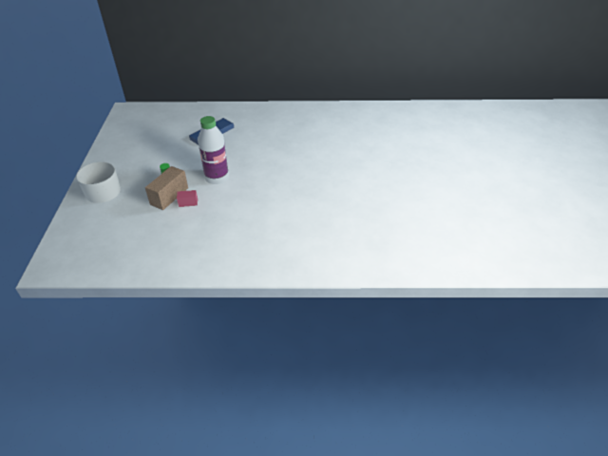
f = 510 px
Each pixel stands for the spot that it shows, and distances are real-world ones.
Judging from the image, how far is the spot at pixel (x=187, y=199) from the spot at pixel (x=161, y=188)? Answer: 56 mm
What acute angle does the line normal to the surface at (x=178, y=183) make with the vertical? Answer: 89°
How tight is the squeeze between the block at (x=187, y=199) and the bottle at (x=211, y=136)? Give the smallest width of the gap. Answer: 54 mm
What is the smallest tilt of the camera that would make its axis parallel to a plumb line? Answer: 46°
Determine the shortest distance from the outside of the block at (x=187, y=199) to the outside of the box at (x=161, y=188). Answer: 8 mm
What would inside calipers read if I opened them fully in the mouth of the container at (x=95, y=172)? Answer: 75 mm
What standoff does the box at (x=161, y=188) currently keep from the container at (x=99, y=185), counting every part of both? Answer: 81 mm
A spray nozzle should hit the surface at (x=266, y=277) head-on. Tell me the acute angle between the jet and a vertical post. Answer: 0°
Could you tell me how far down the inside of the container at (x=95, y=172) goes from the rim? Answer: 45 mm
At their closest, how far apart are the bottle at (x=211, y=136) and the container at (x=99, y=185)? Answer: 178 mm
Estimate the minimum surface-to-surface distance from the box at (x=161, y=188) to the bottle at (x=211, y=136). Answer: 42 mm
